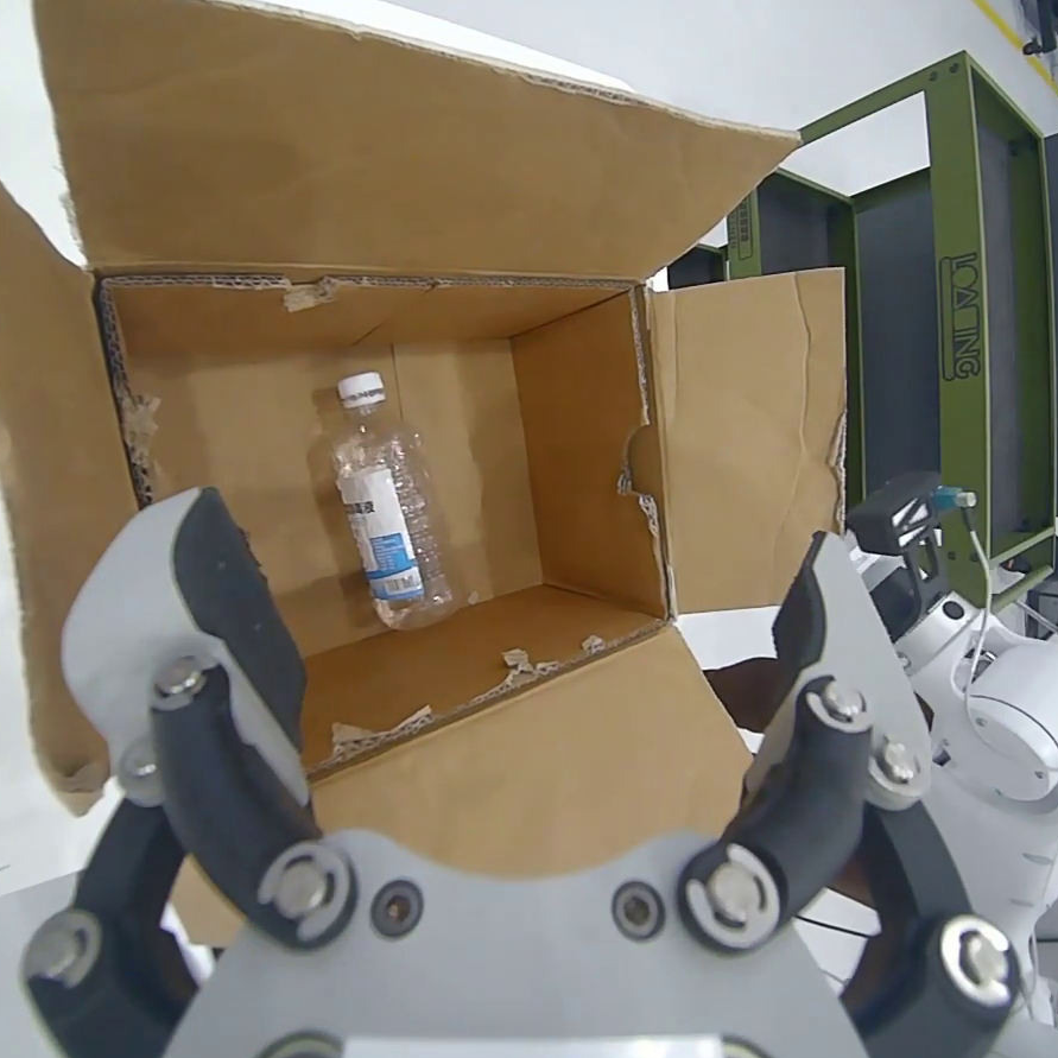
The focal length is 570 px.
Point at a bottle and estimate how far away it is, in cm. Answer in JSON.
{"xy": [381, 466], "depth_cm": 38.0}
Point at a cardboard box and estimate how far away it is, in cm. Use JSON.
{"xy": [297, 201], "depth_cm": 21.1}
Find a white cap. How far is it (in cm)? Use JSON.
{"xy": [366, 387], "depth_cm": 38.6}
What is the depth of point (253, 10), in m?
0.136
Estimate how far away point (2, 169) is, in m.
0.307
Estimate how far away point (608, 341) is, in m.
0.395
